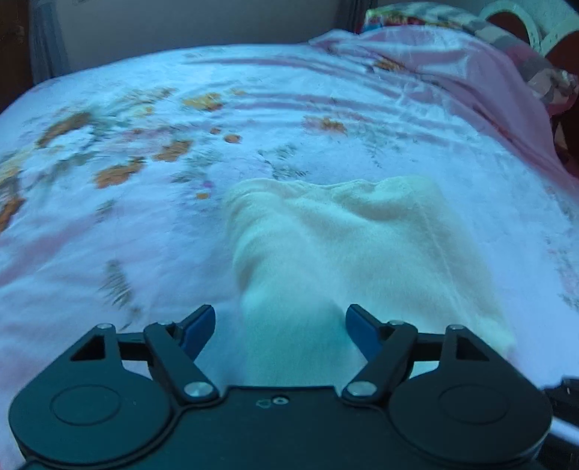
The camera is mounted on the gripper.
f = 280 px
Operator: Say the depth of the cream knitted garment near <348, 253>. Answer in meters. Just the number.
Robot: 0.178
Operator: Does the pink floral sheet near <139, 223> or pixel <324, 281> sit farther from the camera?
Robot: pink floral sheet near <139, 223>
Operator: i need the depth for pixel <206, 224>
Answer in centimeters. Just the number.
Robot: 21.4
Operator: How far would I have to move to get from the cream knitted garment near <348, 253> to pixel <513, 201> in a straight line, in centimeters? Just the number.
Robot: 31.5
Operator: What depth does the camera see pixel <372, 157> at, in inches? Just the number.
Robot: 11.9
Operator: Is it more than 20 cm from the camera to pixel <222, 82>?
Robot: yes
